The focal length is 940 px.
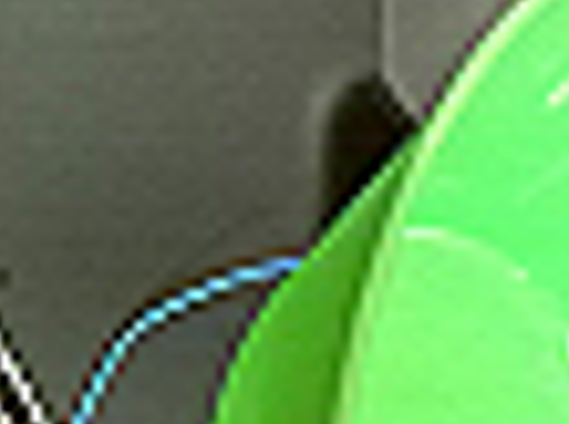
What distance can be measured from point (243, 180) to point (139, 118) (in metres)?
0.054

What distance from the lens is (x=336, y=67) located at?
44.6 centimetres

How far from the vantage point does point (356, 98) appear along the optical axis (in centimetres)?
44.7

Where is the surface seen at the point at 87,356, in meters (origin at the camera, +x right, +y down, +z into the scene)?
(-0.080, 0.059, 0.377)

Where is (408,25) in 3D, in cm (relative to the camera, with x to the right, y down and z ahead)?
(5.9, -9.2, 48.2)

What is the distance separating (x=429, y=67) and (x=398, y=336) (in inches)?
12.38

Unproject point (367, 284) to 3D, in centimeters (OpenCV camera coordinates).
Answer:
(1.1, 1.0, 14.1)

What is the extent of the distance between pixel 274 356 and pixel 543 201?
2.94 inches

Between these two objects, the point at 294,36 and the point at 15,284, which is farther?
the point at 294,36

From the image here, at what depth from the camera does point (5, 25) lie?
1.281 feet

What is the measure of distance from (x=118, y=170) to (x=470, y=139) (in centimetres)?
24.4

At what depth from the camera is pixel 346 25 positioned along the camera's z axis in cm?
45.1

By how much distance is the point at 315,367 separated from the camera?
0.147m

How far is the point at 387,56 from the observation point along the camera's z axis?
0.471 m

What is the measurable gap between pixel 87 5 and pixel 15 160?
0.256 feet

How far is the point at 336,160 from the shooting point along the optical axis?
0.439m

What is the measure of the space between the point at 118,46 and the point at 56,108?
40 millimetres

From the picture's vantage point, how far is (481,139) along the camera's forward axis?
0.600 feet

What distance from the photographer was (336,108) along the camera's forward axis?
0.442 metres
